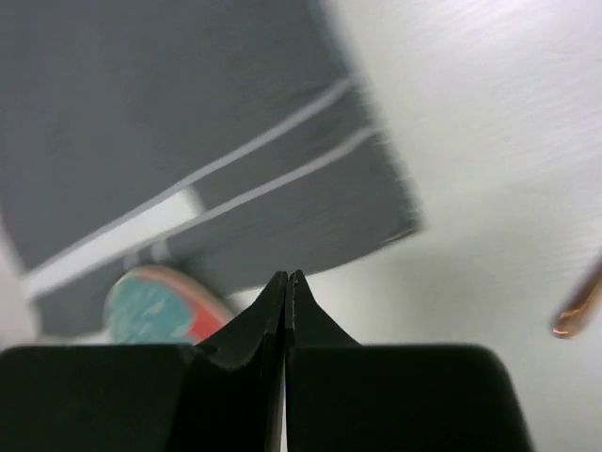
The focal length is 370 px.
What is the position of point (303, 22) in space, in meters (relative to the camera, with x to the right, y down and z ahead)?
(0.000, -0.124, 0.222)

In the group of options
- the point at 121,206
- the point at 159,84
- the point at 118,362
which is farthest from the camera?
the point at 121,206

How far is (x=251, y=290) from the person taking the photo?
1.017ft

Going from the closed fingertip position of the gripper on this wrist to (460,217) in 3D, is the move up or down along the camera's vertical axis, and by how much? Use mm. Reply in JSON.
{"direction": "up", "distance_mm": 25}

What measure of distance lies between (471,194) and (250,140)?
0.152 meters

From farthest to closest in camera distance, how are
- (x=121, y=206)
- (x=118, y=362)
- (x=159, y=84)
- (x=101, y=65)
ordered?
(x=121, y=206)
(x=101, y=65)
(x=159, y=84)
(x=118, y=362)

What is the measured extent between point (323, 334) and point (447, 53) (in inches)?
6.86

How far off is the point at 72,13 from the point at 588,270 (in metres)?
0.433

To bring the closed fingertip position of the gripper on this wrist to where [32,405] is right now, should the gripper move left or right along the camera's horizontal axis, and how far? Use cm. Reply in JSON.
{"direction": "left", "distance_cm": 1.7}

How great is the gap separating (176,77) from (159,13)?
0.046m

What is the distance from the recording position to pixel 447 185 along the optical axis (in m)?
0.213

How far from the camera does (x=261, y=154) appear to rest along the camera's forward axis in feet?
0.881

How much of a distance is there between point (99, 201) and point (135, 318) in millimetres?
134

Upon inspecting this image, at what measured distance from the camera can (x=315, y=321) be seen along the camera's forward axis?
0.091m

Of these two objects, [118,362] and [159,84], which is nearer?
[118,362]

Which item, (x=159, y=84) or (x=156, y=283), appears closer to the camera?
(x=159, y=84)

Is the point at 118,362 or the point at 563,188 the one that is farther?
the point at 563,188

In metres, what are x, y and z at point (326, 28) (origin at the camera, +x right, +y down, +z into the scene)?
(0.014, -0.117, 0.217)

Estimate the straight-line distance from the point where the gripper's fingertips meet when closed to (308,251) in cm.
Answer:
12.7

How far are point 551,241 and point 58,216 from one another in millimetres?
510

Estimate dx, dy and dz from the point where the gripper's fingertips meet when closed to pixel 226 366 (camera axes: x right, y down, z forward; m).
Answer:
(-0.003, -0.004, -0.107)

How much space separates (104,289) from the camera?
0.451 meters

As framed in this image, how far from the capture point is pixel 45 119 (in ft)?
1.325

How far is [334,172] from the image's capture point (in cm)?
24.3

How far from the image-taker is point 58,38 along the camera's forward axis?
1.137ft

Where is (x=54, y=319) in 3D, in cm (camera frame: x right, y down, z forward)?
(-35.3, 12.9, 52.1)

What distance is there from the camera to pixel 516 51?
17.8 cm
